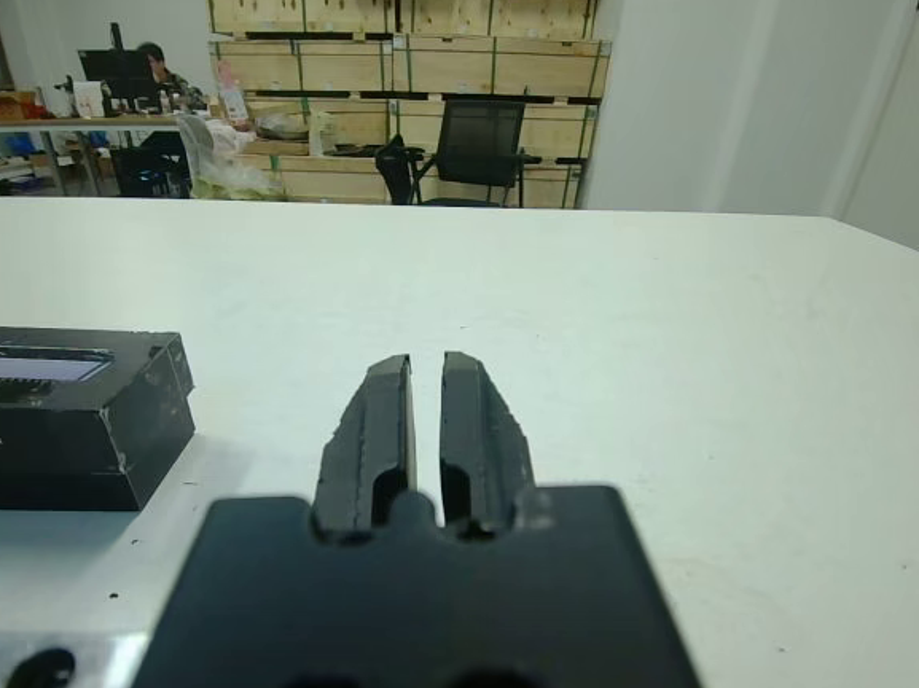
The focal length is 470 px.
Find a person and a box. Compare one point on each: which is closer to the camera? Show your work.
Person: pixel (152, 64), depth ≈ 353.7 cm
Box: pixel (43, 430), depth ≈ 14.8 cm
Comparison: 14.8 < 353.7
Closer: box
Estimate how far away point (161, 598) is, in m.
0.14
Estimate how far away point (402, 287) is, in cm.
37.5
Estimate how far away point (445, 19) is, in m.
2.51
